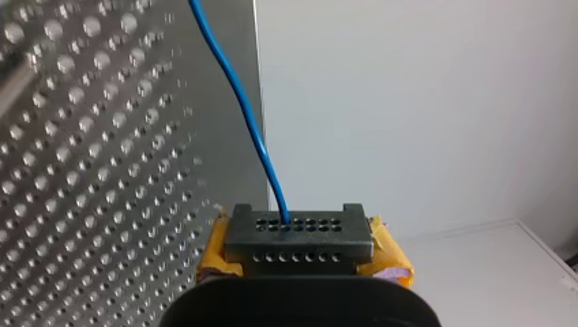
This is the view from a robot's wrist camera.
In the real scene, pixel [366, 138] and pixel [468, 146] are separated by 13.6 inches, point to point.
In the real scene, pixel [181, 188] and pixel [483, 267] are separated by 49.4 inches, point to point.
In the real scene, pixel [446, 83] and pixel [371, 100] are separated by 8.5 inches, point to point.
